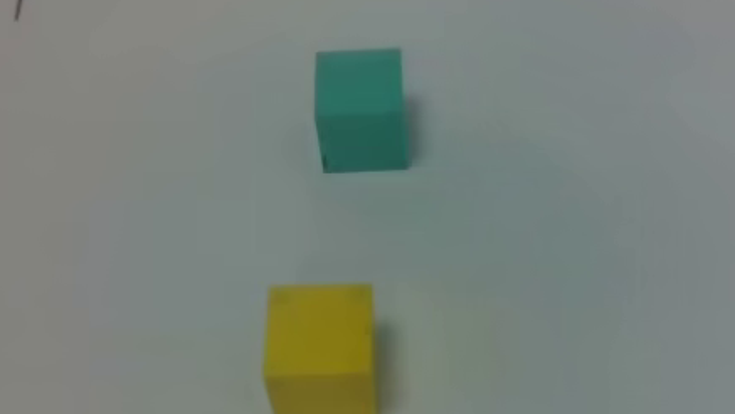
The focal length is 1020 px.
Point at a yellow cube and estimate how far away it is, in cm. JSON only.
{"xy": [320, 327], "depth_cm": 36.9}
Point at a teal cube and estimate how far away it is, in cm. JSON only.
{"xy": [362, 128], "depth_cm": 44.0}
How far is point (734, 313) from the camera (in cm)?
42.1
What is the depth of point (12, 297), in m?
0.428
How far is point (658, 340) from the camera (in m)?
0.413
